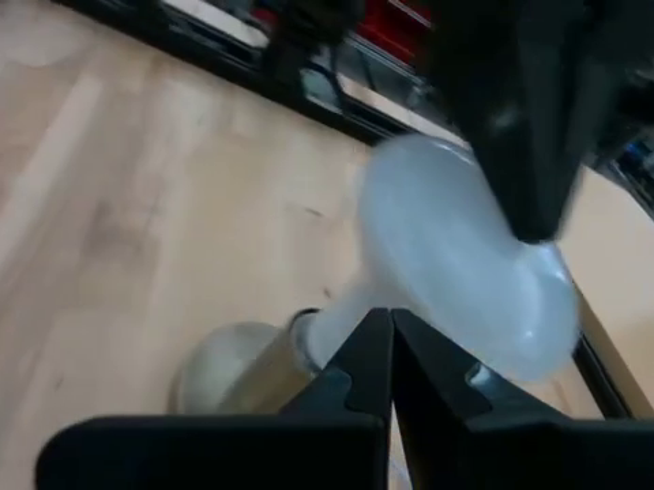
Compare the point at (136, 286) with the point at (606, 294): which one is closer to the camera? The point at (136, 286)
Distance of the point at (134, 392) from the lens, in inches? 8.8in
i need the depth for the point at (166, 332)
Report lengths in inches. 10.0in
What's the as-the-crow-flies distance from the point at (136, 286) to the point at (606, 294), in inches? 24.9in
Depth estimate for the point at (4, 140), please. Report lengths in inches. 11.2in
Estimate depth: the point at (562, 27). Report lengths in inches. 5.1in
